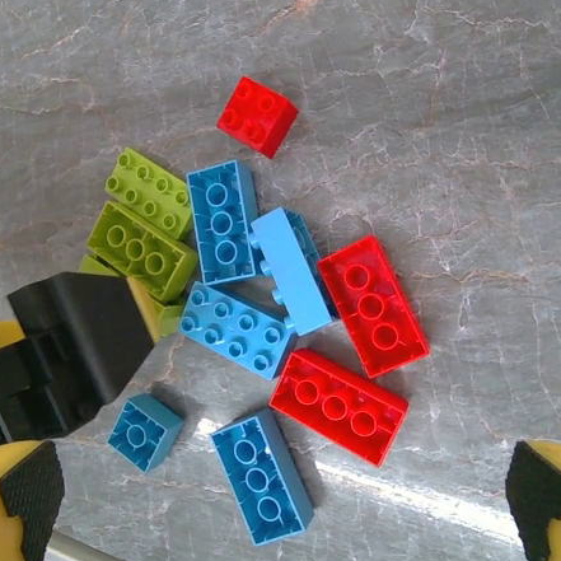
To center on the red lego at (257, 116), the arm must translate left.
The up/down offset of the blue brick at (269, 490) from the tool axis, in the end effector's frame, is 149 mm down.
From where the picture was taken, the blue brick at (269, 490) is about 269 mm away.
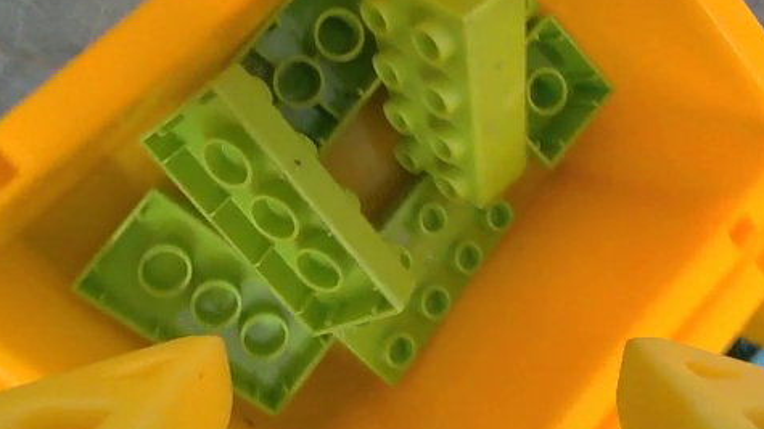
To center on the lime green studded plastic brick at (168, 277), the arm must translate left.
From where the picture was taken, the lime green studded plastic brick at (168, 277) is about 163 mm away.
